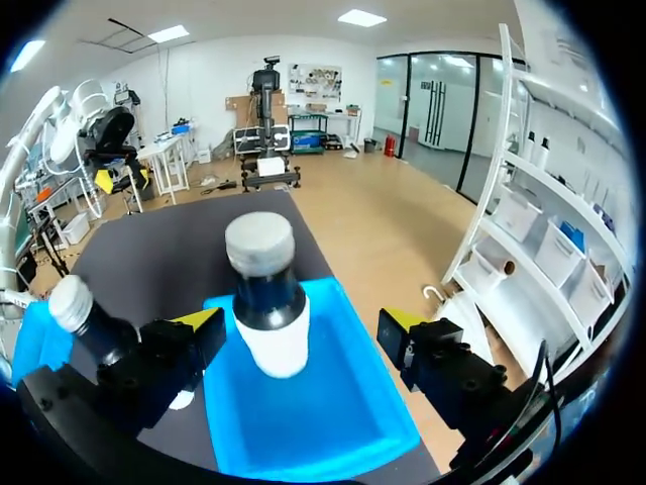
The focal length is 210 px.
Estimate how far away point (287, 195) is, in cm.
61.2
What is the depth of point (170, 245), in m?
0.413
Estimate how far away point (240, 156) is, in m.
3.358
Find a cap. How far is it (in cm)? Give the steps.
Position in the image: (258, 237)
Opposite edges: (226, 244), (294, 244)
Span in the image = 294 - 226 = 68 px
Real span ≈ 3.8 cm
Depth = focal length · real span / span in the image = 210 · 3.8 / 68 = 11.7 cm
